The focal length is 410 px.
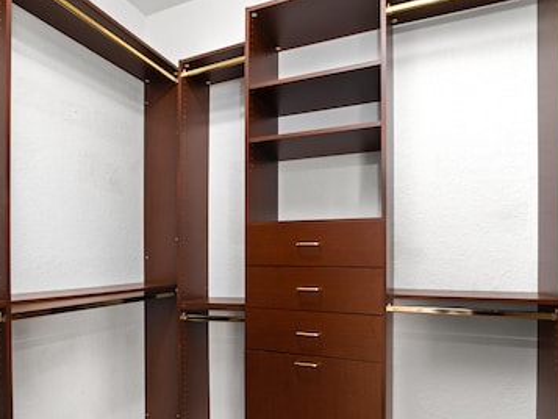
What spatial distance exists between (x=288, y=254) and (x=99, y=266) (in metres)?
1.05

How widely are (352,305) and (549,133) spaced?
100 cm

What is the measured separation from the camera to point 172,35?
2.58 m

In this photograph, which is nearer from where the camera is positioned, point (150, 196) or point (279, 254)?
point (279, 254)

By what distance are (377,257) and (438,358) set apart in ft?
2.17

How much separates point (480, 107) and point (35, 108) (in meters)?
1.96

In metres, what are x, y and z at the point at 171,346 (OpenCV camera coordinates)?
(-0.64, 0.81, 2.29)

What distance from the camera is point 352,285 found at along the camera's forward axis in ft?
5.29

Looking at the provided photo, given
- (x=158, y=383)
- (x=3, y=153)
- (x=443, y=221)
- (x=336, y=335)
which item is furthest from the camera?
(x=158, y=383)

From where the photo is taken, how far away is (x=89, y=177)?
81.4 inches

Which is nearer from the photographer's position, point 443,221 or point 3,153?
point 3,153

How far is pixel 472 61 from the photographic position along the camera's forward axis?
195cm

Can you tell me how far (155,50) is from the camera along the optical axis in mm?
2362

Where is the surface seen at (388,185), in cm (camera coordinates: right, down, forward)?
(46, -9, 184)

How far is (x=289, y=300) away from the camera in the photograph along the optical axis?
5.56ft

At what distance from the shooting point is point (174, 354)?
228cm

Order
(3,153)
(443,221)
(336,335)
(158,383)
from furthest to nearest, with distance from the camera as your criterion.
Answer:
(158,383) → (443,221) → (336,335) → (3,153)

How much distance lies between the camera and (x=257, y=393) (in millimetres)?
1699

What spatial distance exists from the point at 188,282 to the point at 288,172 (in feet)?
2.54

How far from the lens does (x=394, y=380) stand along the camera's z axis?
1.90m

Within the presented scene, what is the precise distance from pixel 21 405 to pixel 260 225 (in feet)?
4.24

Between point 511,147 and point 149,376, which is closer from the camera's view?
point 511,147

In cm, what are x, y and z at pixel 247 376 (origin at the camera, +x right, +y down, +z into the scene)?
(-14, 73, 172)
